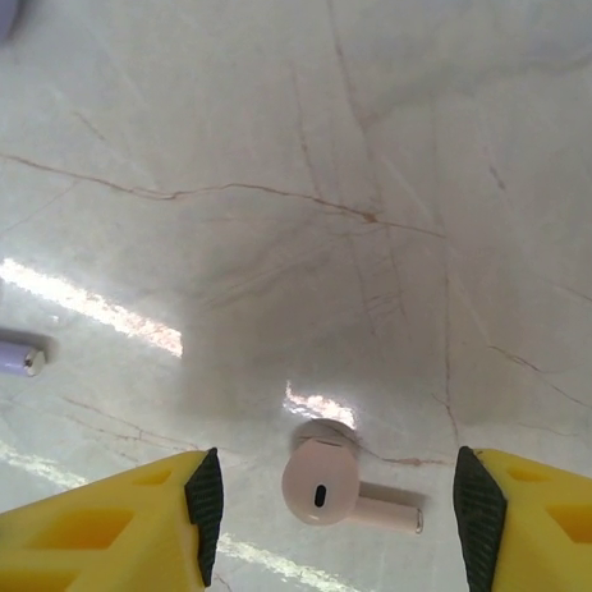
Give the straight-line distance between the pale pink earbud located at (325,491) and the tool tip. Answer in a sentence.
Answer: The pale pink earbud located at (325,491) is located 0.3 in from the end effector's fingertips.
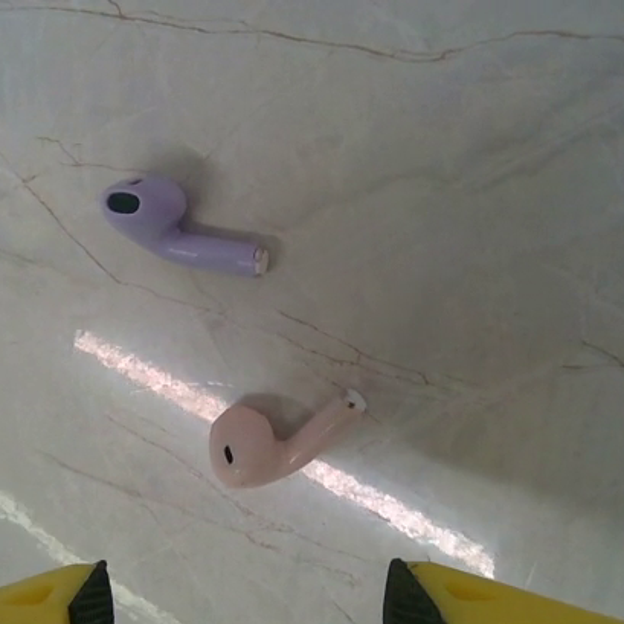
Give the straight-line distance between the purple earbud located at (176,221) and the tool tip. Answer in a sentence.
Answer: The purple earbud located at (176,221) is located 2.7 in from the end effector's fingertips.
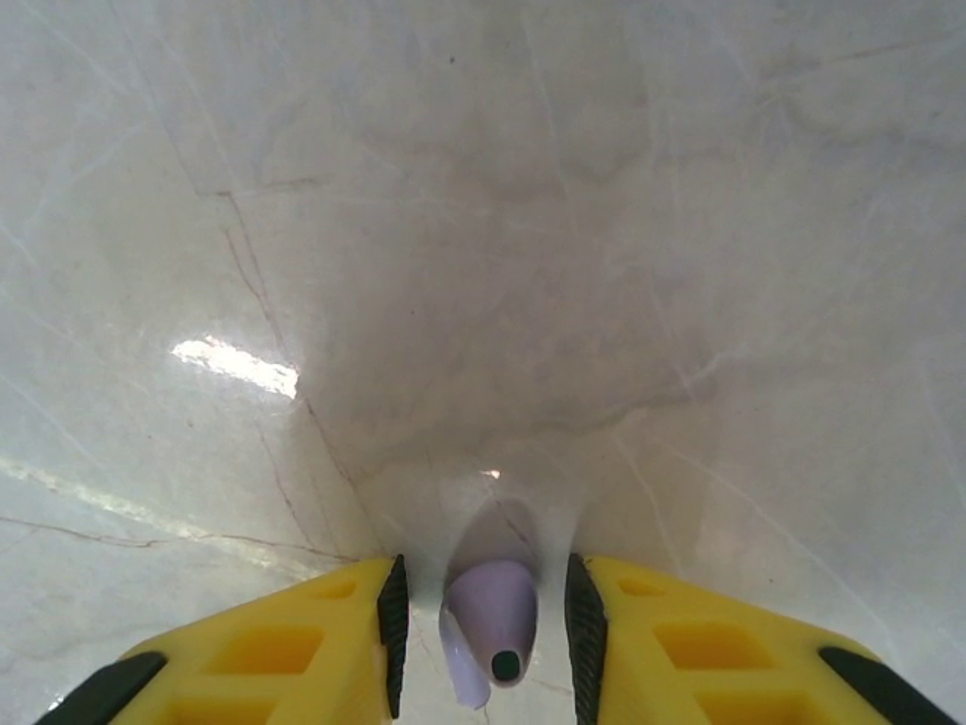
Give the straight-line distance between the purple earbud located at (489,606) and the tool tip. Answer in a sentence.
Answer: The purple earbud located at (489,606) is located 0.3 in from the end effector's fingertips.
